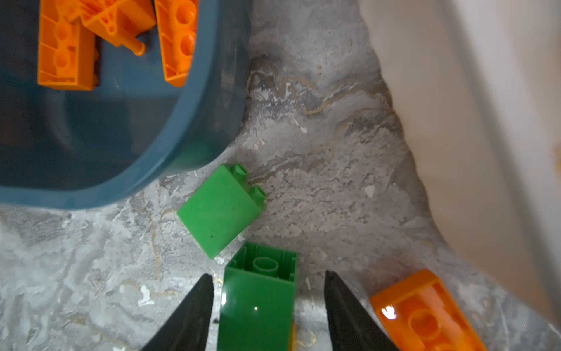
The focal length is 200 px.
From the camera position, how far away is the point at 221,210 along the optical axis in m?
0.104

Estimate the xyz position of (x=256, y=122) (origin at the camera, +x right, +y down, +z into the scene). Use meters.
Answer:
(-0.006, -0.027, 0.115)

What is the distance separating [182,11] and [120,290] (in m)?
0.171

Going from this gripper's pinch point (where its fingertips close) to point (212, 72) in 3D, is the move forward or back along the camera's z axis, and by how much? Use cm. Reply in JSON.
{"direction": "back", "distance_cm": 4.3}

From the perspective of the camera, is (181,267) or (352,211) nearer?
(352,211)

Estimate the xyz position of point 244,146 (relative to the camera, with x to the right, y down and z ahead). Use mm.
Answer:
(-14, -14, 117)

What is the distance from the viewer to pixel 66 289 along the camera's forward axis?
14.6 centimetres

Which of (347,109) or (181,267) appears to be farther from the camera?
(181,267)

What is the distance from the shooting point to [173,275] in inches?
5.03

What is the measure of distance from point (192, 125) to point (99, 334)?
0.180m

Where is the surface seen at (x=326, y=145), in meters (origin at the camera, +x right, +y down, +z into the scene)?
(0.033, -0.014, 0.108)

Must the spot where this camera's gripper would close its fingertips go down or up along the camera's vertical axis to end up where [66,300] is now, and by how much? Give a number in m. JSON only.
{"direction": "down", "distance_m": 0.040}

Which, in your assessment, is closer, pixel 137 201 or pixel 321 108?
pixel 321 108

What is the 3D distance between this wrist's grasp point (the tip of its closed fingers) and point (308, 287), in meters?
0.032

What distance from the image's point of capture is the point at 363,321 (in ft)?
0.208

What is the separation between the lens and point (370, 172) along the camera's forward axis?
103 mm

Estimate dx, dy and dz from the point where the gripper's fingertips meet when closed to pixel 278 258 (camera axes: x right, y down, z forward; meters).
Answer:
(0.007, -0.007, 0.009)

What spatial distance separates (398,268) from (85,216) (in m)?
0.203

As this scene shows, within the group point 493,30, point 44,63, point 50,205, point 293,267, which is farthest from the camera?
point 44,63

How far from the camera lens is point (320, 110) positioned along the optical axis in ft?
0.354

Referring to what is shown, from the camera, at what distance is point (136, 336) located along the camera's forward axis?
0.440 feet

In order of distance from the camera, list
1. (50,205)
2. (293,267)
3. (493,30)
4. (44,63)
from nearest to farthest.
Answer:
(493,30), (50,205), (293,267), (44,63)

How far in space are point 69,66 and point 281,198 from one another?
15.3 centimetres

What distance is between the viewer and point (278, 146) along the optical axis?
11.3 centimetres

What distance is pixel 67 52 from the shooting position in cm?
12.3

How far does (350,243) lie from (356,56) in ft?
0.307
